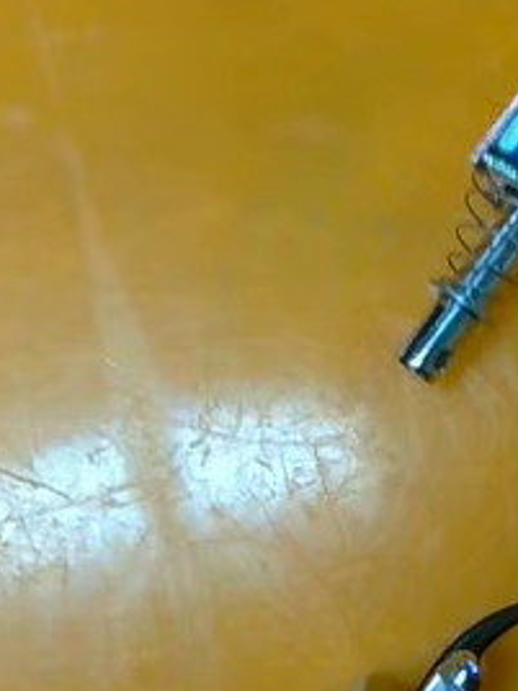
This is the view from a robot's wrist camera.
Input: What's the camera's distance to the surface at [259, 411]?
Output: 5.0 in
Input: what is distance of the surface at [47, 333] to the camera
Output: 5.2 in
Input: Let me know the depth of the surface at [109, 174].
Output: 5.3 in
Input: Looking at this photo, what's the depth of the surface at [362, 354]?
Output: 5.0 in
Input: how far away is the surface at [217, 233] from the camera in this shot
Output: 5.2 in
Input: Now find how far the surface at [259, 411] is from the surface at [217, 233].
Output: 0.9 in
